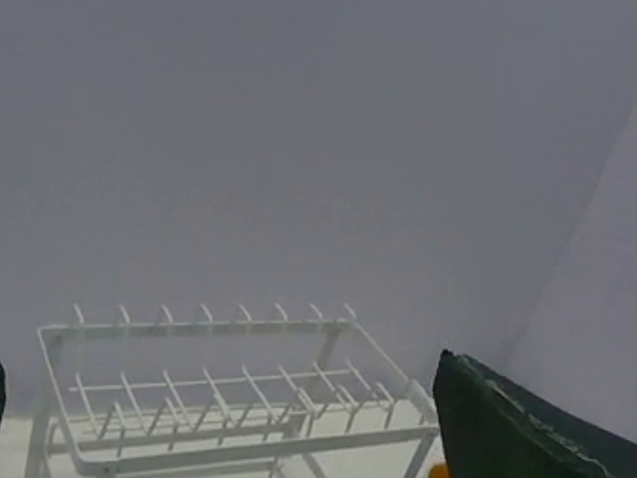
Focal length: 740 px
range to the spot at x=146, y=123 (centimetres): 73.8
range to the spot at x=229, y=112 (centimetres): 77.4
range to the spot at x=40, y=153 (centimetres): 70.3
